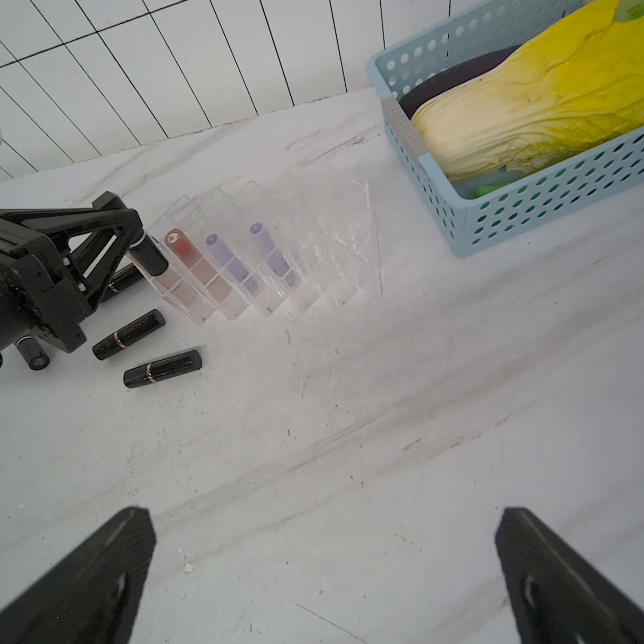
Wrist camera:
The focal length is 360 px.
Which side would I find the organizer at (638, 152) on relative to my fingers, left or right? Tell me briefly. From what I can see, right.
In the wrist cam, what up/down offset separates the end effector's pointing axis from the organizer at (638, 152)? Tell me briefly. Just 7.1 centimetres up.
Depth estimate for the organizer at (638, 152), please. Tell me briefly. Estimated at 28.8 centimetres.
